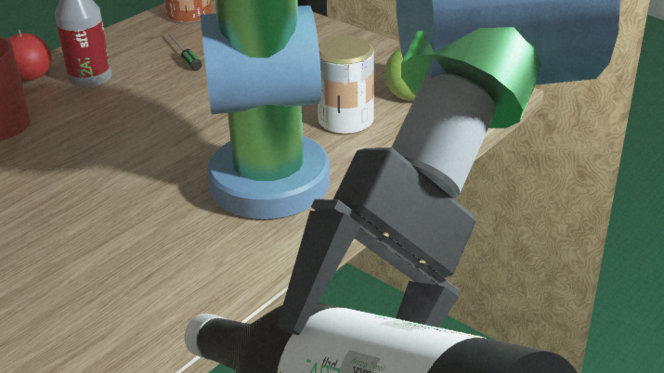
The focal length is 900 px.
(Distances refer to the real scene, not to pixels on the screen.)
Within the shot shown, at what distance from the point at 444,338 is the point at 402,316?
0.422 feet

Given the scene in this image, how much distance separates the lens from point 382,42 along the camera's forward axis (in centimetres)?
139.9

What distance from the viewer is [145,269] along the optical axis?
3.184ft

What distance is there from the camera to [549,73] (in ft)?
1.895

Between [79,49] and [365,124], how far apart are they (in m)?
0.420

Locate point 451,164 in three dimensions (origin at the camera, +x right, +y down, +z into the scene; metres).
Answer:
(0.071, -0.013, 0.537)

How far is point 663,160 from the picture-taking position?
8.557ft

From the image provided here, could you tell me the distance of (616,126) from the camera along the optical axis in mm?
1564

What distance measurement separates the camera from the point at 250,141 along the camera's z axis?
100.9 cm

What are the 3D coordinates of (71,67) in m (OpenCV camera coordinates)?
(-0.367, -0.169, 1.289)

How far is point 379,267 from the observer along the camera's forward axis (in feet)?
7.200

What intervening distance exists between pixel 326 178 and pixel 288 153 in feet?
0.200

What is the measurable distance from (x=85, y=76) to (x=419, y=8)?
830 millimetres

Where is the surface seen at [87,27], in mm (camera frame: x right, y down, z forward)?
(-337, -220, 1256)

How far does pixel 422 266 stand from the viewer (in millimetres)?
543

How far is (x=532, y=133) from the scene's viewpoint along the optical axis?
169.3 centimetres
